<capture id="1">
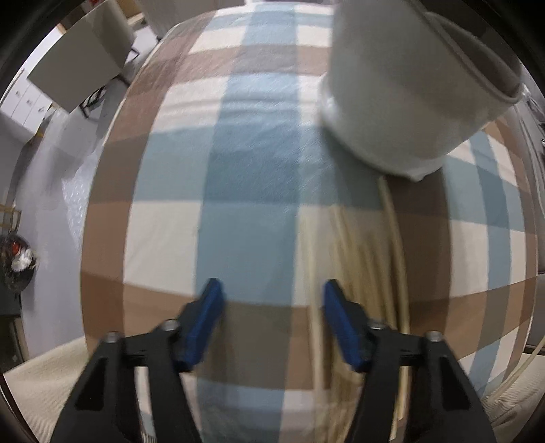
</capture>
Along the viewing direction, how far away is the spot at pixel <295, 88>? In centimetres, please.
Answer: The spot at pixel <295, 88> sits about 14.6 centimeters away.
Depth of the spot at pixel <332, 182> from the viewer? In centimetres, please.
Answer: Close to 13.1 centimeters.
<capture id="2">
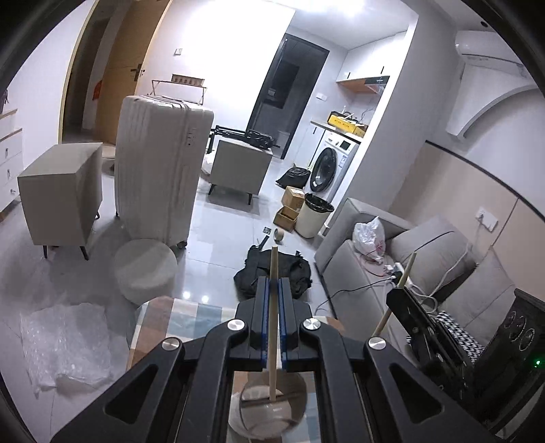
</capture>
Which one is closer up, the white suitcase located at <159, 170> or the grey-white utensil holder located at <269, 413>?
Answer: It's the grey-white utensil holder.
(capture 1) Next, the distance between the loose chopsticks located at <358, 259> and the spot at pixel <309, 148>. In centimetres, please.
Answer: It comes to 8.1 centimeters.
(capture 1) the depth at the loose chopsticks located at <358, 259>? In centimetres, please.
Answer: Depth: 12.0 centimeters.
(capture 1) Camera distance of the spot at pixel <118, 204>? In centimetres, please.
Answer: Close to 13.6 centimeters.
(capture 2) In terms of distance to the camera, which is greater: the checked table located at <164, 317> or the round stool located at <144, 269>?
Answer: That would be the round stool.
